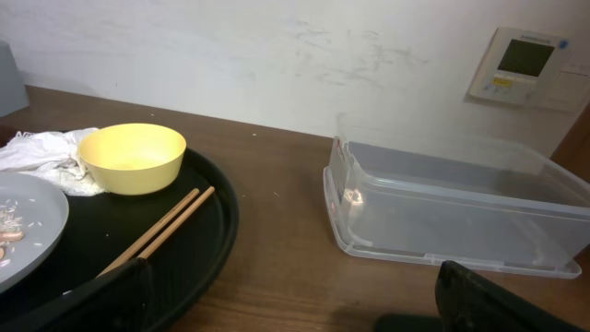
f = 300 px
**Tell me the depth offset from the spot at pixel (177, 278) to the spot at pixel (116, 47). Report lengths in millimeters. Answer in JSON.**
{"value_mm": 283}

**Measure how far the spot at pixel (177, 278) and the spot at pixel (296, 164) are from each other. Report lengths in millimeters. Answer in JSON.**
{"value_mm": 280}

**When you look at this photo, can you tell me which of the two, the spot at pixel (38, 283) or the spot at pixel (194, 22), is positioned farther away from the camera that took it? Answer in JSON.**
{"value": "spot at pixel (194, 22)"}

